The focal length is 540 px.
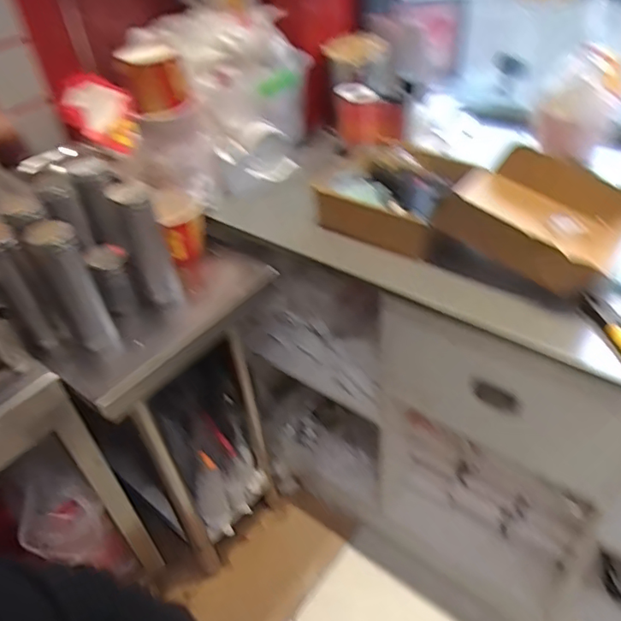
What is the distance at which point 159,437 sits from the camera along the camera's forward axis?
109.9 centimetres

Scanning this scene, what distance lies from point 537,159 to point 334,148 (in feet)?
1.33

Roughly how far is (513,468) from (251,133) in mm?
822

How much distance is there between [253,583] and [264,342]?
0.61 metres

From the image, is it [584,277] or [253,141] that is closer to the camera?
[584,277]

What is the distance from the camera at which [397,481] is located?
4.266 ft

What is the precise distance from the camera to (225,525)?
1.28 m

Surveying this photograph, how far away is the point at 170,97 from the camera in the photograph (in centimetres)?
111.3

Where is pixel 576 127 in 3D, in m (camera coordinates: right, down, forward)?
(0.496, -0.342, 1.012)

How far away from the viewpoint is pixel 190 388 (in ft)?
3.88

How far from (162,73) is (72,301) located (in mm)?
474

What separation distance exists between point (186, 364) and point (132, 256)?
0.724 feet

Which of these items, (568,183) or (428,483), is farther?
(428,483)

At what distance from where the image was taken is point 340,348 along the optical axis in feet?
3.66

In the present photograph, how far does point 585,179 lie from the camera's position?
879 mm

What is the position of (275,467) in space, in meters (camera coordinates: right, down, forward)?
(-0.088, 0.398, 1.378)

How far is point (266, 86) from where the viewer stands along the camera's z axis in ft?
3.52

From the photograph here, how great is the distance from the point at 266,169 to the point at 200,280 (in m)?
0.27

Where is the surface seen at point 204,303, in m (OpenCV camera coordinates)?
(-0.182, -0.012, 0.929)

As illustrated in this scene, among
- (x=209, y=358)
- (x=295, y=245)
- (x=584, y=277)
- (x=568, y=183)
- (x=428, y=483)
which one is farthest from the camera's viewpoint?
(x=428, y=483)

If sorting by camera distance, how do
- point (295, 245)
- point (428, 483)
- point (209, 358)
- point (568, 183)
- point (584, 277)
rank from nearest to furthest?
1. point (584, 277)
2. point (568, 183)
3. point (295, 245)
4. point (209, 358)
5. point (428, 483)

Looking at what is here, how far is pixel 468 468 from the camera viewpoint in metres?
1.16

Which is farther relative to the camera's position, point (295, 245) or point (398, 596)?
point (398, 596)
